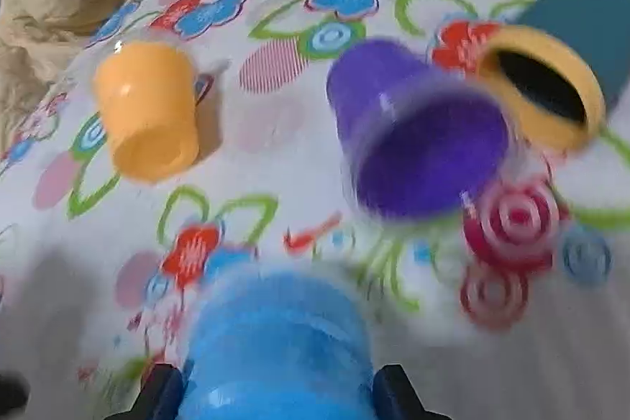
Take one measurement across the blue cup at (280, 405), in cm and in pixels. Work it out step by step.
True size ≈ 4.4 cm
Opposite edges: (180, 405), (372, 405)
Size in the image = 372 - 180 = 192 px
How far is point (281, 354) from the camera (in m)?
0.103
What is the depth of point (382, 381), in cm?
10.6
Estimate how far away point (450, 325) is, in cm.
17.3
